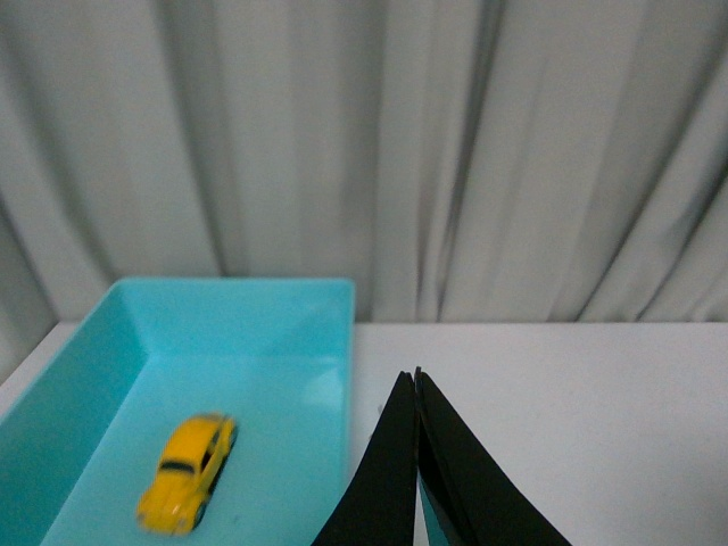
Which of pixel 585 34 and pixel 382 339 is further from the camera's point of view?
pixel 382 339

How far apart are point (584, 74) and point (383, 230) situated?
0.224 m

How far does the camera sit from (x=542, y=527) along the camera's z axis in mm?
60

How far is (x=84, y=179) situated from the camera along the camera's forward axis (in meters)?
0.448

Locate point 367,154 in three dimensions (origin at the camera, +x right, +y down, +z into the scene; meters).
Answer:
(0.004, -0.123, 0.444)

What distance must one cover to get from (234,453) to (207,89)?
12.87 inches

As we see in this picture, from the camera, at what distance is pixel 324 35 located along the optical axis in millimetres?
376

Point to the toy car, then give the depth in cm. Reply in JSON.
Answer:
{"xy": [187, 473], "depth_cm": 34.7}

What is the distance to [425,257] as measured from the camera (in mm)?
500

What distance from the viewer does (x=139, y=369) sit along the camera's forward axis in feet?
1.589

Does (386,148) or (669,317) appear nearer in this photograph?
(386,148)

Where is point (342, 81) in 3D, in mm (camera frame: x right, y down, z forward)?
(-18, -176, 401)

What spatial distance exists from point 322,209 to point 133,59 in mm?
208

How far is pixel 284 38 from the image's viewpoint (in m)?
0.368

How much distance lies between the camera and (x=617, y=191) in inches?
18.27

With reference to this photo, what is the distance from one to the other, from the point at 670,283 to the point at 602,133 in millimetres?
230

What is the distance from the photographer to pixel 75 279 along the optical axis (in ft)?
1.683

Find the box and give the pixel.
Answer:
[228, 284]

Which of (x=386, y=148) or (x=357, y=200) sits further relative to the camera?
(x=357, y=200)
